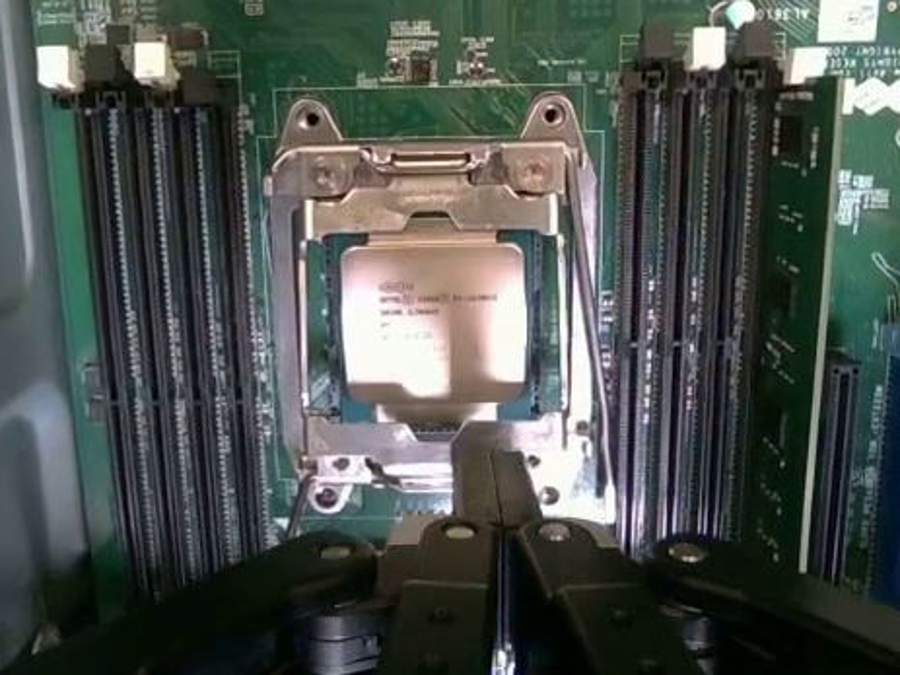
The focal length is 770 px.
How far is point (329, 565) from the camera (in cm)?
9.8
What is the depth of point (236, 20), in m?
0.173
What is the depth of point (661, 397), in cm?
18.5
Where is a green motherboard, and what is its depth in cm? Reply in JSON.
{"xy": [659, 47], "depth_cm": 15.4}
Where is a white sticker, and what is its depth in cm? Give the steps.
Location: (846, 8)
Opposite edges: (819, 15), (877, 15)
Size in pixels = 877 - 819 = 58 px
True size ≈ 1.3 cm
Depth = focal length * true size / size in pixels = 770 * 1.3 / 58 = 17.3 cm
